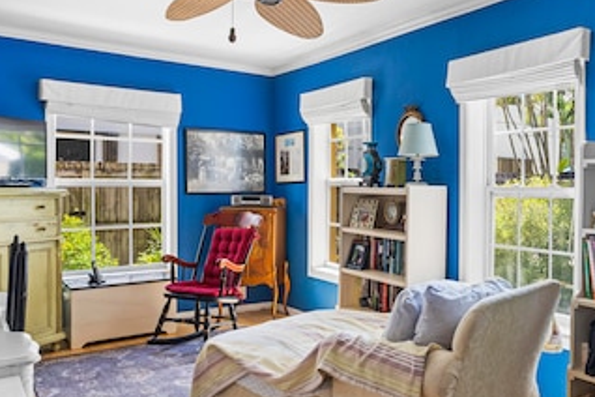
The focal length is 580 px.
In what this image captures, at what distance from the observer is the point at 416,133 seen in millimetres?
3718

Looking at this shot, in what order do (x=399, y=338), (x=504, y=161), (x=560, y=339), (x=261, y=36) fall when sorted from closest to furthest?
(x=399, y=338)
(x=560, y=339)
(x=504, y=161)
(x=261, y=36)

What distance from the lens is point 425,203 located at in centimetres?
382

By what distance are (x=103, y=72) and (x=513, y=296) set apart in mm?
4437

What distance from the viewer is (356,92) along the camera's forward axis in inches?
188

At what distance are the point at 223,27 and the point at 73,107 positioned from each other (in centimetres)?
155

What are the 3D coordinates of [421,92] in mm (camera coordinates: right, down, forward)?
(918, -775, 4157)

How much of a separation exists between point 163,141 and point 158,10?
5.57ft

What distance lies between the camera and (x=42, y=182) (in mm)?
5110

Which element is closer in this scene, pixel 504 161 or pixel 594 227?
pixel 594 227

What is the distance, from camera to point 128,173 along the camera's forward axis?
19.1ft

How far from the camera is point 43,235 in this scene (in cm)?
491

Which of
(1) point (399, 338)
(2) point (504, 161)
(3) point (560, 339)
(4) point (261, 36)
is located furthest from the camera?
(4) point (261, 36)

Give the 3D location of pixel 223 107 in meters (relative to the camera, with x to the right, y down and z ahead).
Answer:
(-0.70, -0.92, 6.11)

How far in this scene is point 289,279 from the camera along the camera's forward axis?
599 cm

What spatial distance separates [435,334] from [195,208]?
404cm

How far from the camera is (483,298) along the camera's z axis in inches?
94.1

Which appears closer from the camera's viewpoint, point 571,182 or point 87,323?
point 571,182

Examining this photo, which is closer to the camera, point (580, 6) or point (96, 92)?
point (580, 6)

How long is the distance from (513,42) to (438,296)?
1.87 metres

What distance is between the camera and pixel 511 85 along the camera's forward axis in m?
3.33

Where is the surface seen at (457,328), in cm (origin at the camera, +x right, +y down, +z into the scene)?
(63, 51, 220)

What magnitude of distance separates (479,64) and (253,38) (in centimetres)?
221
